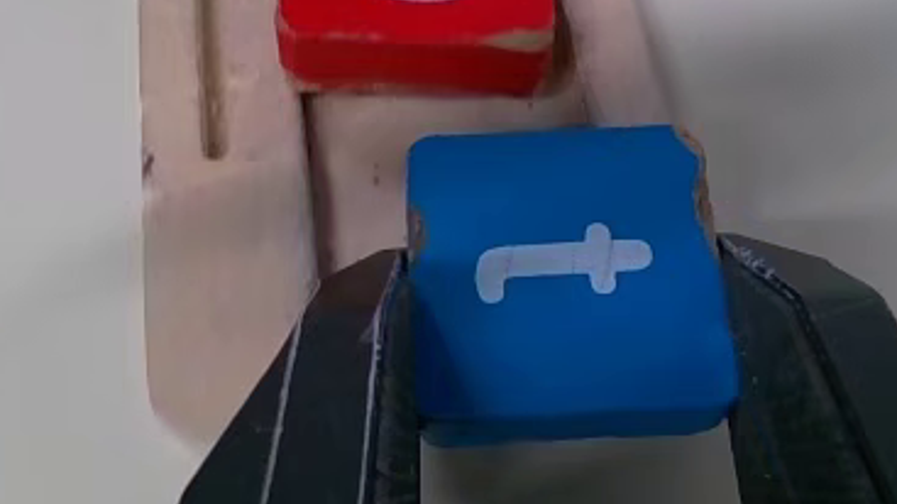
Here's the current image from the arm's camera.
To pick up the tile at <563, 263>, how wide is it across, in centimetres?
Approximately 2.9 cm.

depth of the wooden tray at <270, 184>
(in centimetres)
About 11.5 cm from the camera.

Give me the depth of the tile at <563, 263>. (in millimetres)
It's roughly 93 mm from the lens.

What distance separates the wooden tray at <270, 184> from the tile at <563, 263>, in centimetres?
~4.0 cm

